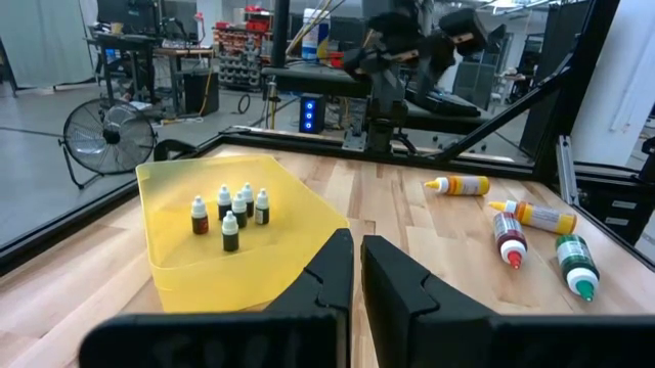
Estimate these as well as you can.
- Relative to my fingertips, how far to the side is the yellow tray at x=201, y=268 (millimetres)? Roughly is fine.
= left by 126
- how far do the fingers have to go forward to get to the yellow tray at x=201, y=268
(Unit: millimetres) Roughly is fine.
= 156
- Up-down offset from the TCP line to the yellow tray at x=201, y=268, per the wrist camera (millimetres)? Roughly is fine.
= down by 113
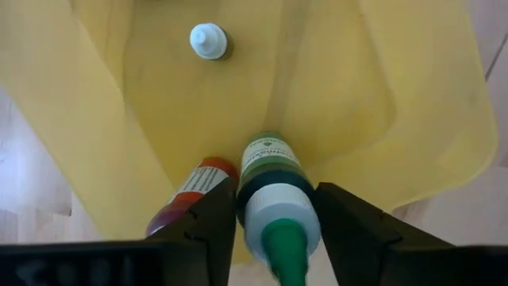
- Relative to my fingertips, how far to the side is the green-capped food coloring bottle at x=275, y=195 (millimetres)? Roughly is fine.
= left by 3
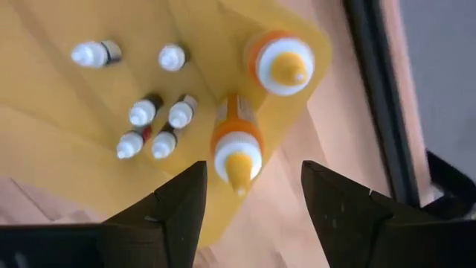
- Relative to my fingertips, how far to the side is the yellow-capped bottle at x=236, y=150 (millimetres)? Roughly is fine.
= left by 10
